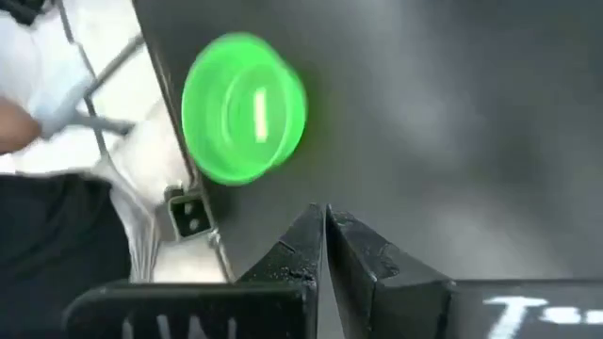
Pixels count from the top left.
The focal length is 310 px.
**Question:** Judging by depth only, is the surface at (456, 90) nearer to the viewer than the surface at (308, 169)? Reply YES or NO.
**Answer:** YES

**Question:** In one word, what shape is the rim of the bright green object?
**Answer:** Round

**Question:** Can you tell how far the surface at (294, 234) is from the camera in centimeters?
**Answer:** It's roughly 8 cm from the lens.

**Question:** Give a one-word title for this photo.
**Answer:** Tabletop

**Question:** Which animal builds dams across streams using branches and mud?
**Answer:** The beaver

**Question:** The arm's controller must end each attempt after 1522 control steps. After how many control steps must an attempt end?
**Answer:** 1522 control steps

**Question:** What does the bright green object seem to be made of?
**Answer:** Plastic

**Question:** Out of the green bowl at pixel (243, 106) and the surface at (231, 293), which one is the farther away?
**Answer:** It would be the green bowl at pixel (243, 106).

